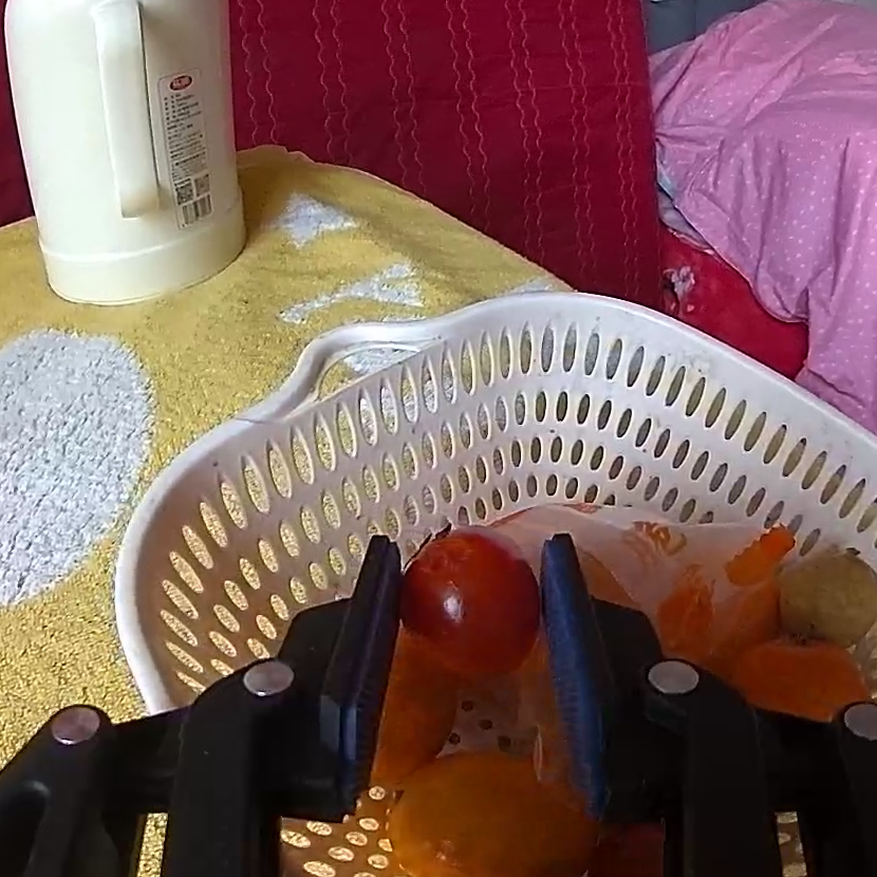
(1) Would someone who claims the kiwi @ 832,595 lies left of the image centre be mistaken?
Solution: yes
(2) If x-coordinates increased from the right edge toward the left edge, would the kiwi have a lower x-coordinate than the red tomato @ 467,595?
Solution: yes
